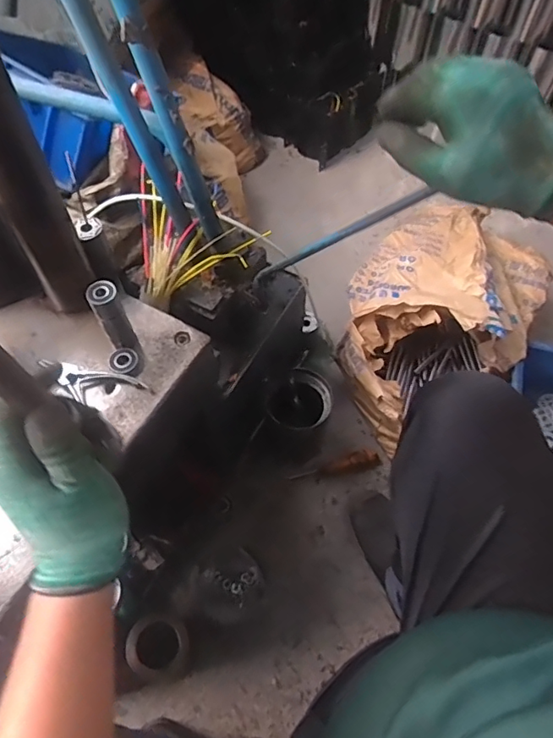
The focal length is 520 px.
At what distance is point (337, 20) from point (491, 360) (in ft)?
3.36

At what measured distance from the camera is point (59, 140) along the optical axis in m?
0.78

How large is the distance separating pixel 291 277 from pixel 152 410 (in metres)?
0.42

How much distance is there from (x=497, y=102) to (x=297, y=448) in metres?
0.76

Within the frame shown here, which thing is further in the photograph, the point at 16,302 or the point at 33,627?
the point at 16,302

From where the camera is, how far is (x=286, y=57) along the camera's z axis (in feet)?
4.26

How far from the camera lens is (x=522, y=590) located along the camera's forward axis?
1.598 feet

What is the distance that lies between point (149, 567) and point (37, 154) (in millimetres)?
675

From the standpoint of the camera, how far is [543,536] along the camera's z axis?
0.49 meters

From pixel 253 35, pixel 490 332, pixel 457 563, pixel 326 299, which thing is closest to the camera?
pixel 457 563

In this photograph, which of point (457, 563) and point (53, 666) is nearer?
point (53, 666)

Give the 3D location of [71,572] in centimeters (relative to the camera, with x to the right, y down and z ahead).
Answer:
(-13.4, 13.3, 33.8)

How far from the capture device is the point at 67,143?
78.3 centimetres

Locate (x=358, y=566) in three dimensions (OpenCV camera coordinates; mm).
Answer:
(146, 350, 916)

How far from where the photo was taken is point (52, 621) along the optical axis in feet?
1.08

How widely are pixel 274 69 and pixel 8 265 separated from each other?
3.293 ft

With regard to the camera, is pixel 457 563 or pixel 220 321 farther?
pixel 220 321

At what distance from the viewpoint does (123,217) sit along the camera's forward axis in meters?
0.85

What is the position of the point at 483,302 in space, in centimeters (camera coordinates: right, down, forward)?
(36.7, -11.8, 91.5)

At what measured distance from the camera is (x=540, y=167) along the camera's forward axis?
1.170 feet

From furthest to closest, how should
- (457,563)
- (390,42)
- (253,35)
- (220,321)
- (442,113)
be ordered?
1. (390,42)
2. (253,35)
3. (220,321)
4. (457,563)
5. (442,113)

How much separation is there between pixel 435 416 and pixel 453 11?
47.52 inches

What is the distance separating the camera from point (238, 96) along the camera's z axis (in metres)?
1.41
